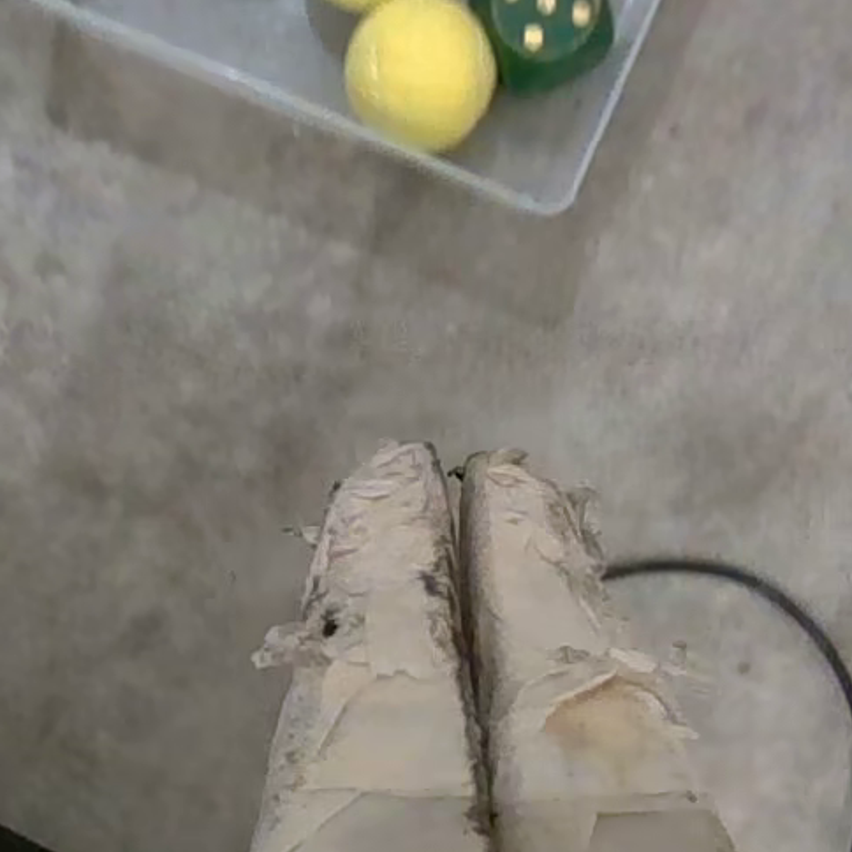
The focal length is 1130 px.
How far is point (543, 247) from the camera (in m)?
0.526
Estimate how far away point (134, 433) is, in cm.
54.7
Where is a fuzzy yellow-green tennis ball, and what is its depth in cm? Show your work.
Location: (423, 62)
Opposite edges: (380, 130), (464, 4)
Apparent size = sqrt((464 - 380)^2 + (130 - 4)^2) = 151 px
True size: about 6.0 cm
Depth = focal length * true size / apparent size = 1130 * 6.0 / 151 = 44.9 cm
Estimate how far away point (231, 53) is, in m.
0.520
